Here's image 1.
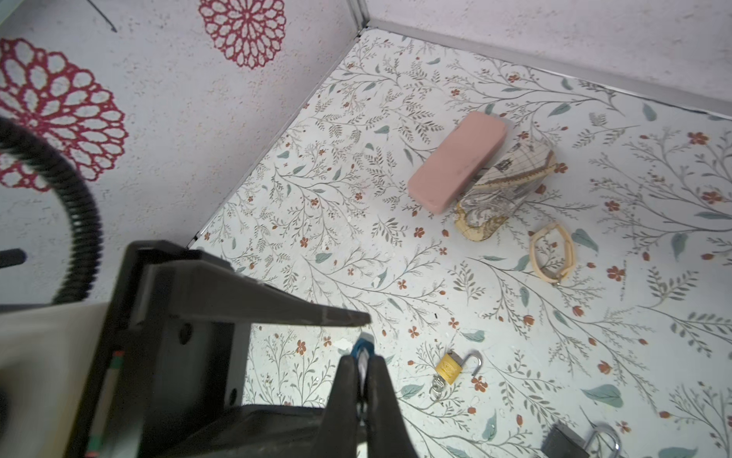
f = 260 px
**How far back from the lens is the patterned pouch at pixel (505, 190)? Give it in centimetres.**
~34.7 cm.

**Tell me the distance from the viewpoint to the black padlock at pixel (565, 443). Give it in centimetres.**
~27.0 cm.

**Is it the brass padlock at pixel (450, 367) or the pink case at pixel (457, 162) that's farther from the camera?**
The pink case.

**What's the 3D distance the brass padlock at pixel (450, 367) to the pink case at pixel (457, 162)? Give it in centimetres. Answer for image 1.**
~26.4 cm.

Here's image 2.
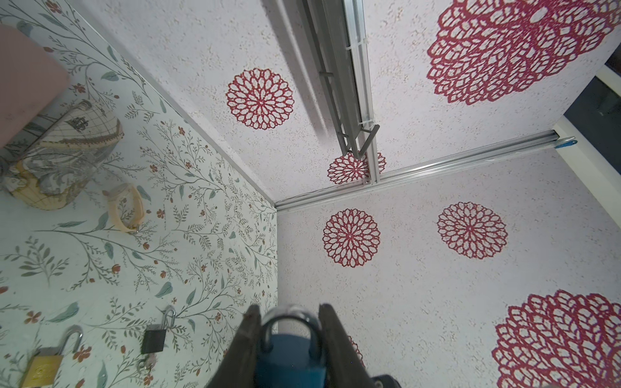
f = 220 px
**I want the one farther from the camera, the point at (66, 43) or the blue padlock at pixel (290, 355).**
The point at (66, 43).

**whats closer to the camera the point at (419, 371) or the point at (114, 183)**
The point at (114, 183).

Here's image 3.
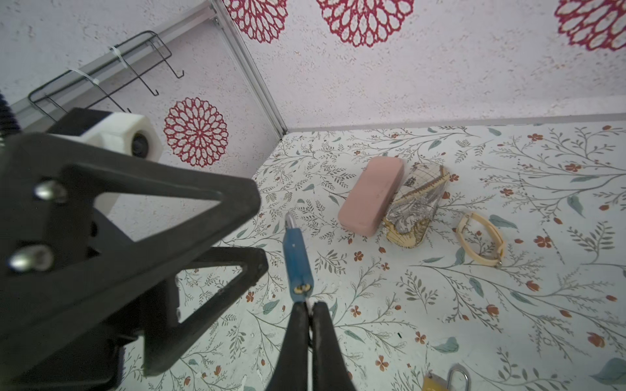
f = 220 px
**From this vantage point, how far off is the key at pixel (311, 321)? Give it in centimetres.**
~8.5 cm.

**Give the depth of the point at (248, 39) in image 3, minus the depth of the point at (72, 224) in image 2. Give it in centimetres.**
34.2 cm.

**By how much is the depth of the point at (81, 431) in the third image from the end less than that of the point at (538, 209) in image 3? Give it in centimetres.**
21.8 cm.

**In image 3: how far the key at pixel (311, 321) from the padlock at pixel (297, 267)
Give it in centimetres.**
~2.0 cm.

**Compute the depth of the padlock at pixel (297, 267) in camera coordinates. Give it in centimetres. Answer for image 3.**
~9.6 cm.

